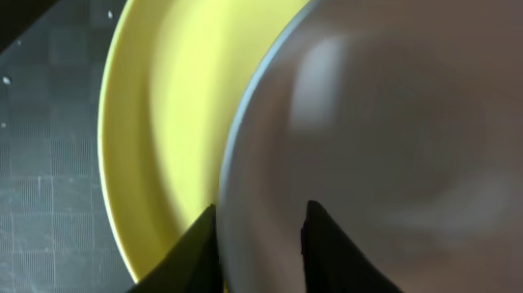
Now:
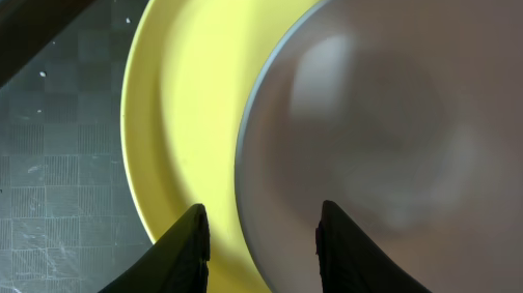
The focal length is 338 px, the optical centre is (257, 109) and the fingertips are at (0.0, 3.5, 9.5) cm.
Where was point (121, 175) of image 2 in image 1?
[102, 202]
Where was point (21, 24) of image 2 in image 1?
out of view
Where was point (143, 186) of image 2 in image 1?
[127, 218]
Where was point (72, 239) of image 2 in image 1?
[45, 277]
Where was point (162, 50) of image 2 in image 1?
[150, 54]
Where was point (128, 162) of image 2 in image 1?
[107, 188]
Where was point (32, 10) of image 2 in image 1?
out of view
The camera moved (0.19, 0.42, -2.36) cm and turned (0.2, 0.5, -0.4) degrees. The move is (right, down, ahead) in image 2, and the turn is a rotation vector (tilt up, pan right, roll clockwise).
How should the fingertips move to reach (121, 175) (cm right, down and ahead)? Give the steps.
In image 1: (102, 202)
Lens distortion: small
With the camera's turn undone = (102, 202) rotated by (-0.2, -0.5, 0.4) degrees = (98, 203)
Disparity in y = 203 − 175 = 28 px
Pixels from centre = 203 − 109 = 94 px
Depth = (focal length × move down − pixels from centre × move ahead) ÷ disparity = (338 × 0.42 − 94 × (-2.36)) ÷ 28 = (141.96 − (-221.84)) ÷ 28 = 363.8 ÷ 28 = 13.0 cm
Right of the camera = (x − centre x) × depth ÷ focal length = (121 − 257) × 13.0 ÷ 338 = -5.2 cm
Down from the camera = (y − centre y) × depth ÷ focal length = (175 − 109) × 13.0 ÷ 338 = 2.5 cm
From the fingertips = (right, down, depth) − fingertips = (-5.2, 2.5, 13.0) − (0.0, 3.5, 9.5) = (-5.2, -1.0, 3.5) cm
Between the fingers? no
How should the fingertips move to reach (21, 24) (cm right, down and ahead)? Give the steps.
In image 1: out of view, so can't triangulate
Estimated depth ≈ 12.3 cm
Right of the camera = (x − centre x) × depth ÷ focal length = (21 − 257) × 12.3 ÷ 338 = -8.6 cm
Down from the camera = (y − centre y) × depth ÷ focal length = (24 − 109) × 12.3 ÷ 338 = -3.1 cm
From the fingertips = (right, down, depth) − fingertips = (-8.6, -3.1, 12.3) − (0.0, 3.5, 9.5) = (-8.6, -6.6, 2.8) cm
Between the fingers? no
